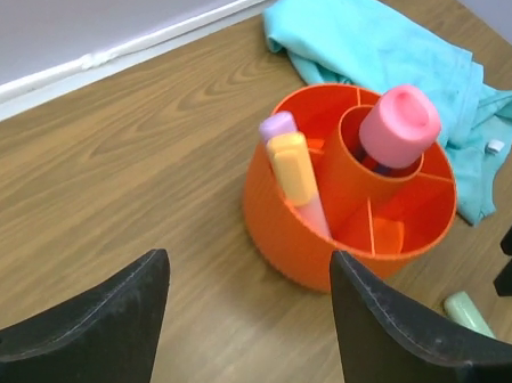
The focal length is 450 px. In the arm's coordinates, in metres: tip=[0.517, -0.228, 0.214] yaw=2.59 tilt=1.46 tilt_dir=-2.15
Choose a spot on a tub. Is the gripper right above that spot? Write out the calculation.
Tub: at (287, 246)
Going straight down, the gripper lands at: (185, 381)
Error right in the picture: about 0.056 m
Error up in the picture: about 0.078 m
Picture right, in the arm's axes = (cos(yaw), sin(yaw)) = (cos(2.59), sin(2.59)) = (-0.852, 0.524)
Picture up, in the arm's axes = (-sin(yaw), cos(yaw)) = (-0.524, -0.852)
Move = error right * picture right + error up * picture up = 0.056 * (-0.852, 0.524) + 0.078 * (-0.524, -0.852) = (-0.089, -0.037) m
New position = tip + move = (0.517, -0.228) + (-0.089, -0.037) = (0.428, -0.265) m
Length of the move = sqrt((-0.089)^2 + (-0.037)^2) = 0.096 m
Lined up (within 0.02 m)? 0.096 >= 0.02, so no
